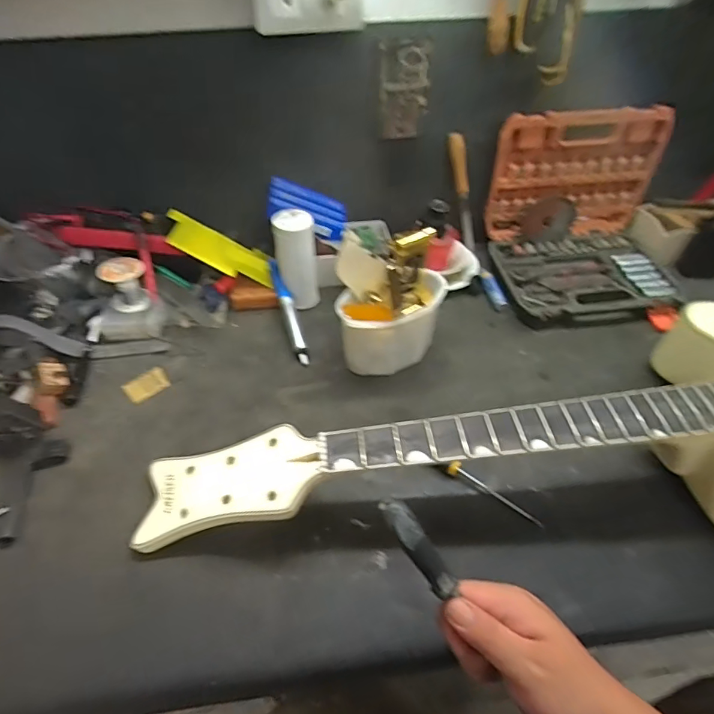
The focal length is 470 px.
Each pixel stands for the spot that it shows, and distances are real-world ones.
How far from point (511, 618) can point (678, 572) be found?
0.747 ft

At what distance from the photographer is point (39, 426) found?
514mm

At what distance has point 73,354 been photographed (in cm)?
60.8

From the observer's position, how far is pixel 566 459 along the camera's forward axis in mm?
512

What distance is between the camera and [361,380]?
1.992 ft

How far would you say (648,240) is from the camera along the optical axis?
76.5 cm

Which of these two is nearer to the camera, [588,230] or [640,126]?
[640,126]

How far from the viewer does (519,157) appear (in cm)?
70.7

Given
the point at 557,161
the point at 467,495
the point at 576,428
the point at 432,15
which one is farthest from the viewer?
the point at 557,161

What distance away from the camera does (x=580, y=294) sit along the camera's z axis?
0.675 meters

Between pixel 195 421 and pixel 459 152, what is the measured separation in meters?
0.523

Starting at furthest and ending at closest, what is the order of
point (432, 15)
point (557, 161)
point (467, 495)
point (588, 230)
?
point (588, 230) > point (557, 161) > point (432, 15) > point (467, 495)

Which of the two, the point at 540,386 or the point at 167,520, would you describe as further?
the point at 540,386

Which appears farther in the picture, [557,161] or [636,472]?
[557,161]

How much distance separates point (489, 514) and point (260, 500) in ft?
0.762

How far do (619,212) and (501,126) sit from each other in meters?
0.284

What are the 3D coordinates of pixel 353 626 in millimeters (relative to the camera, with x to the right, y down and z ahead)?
(-4, 244, 422)

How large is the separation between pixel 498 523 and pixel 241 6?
622 millimetres

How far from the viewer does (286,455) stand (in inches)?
17.54

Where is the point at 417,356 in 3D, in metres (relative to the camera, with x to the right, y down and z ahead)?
(0.080, -0.001, 0.618)

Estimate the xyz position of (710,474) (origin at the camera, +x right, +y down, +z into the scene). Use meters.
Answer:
(0.334, 0.111, 0.439)

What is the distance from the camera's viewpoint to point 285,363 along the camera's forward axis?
2.008 feet

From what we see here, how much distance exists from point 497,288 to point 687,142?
555mm
